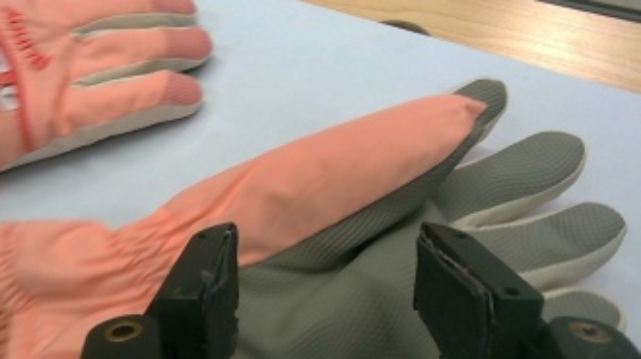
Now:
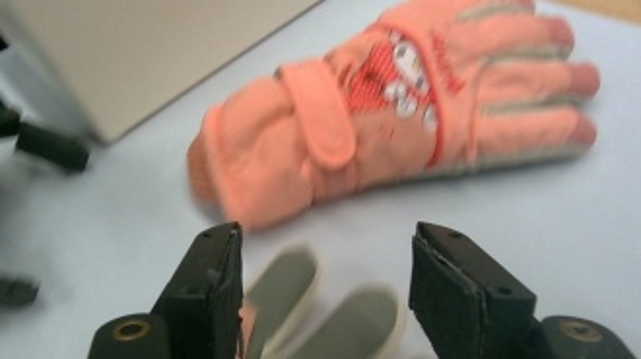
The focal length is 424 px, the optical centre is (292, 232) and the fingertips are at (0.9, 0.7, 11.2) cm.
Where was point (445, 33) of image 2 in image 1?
[26, 9]
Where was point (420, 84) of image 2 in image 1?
out of view
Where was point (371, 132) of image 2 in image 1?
out of view
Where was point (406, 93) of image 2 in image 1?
out of view
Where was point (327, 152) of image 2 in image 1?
out of view
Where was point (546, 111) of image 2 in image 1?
[137, 77]
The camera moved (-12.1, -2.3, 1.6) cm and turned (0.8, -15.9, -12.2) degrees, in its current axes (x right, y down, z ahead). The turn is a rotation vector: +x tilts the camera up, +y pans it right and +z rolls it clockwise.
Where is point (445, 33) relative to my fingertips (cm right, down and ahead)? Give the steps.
Same point in image 1: (26, 9)
Lens distortion: small
Without the rotation = (26, 9) rotated by (-0.8, 15.9, 12.2) degrees = (214, 6)
Disparity in x = 214 - 445 = -231 px
Pixels from centre = 214 - 292 = -78 px
Depth = (focal length * move right - pixels from centre * move ahead) / disparity = (424 * (-12.1) - (-78) * 1.6) / (-231) = (-5130.4 - (-124.8)) / (-231) = -5005.6 / (-231) = 21.7 cm
Right of the camera = (x - centre x) * depth / focal length = (445 - 292) * 21.7 / 424 = 7.8 cm
Down from the camera = (y - centre y) * depth / focal length = (33 - 232) * 21.7 / 424 = -10.2 cm
Offset = (right, down, depth) - fingertips = (7.8, -10.2, 21.7) - (0.9, 0.7, 11.2) = (6.9, -10.9, 10.5) cm
Is that point where the fingertips would close? no
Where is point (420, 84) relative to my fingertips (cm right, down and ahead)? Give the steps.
Same point in image 1: out of view, so can't triangulate
Depth ≈ 20.1 cm
Right of the camera = (x - centre x) * depth / focal length = (420 - 292) * 20.1 / 424 = 6.1 cm
Down from the camera = (y - centre y) * depth / focal length = (84 - 232) * 20.1 / 424 = -7.0 cm
Offset = (right, down, depth) - fingertips = (6.1, -7.0, 20.1) - (0.9, 0.7, 11.2) = (5.2, -7.7, 8.9) cm
Is that point where the fingertips would close? no
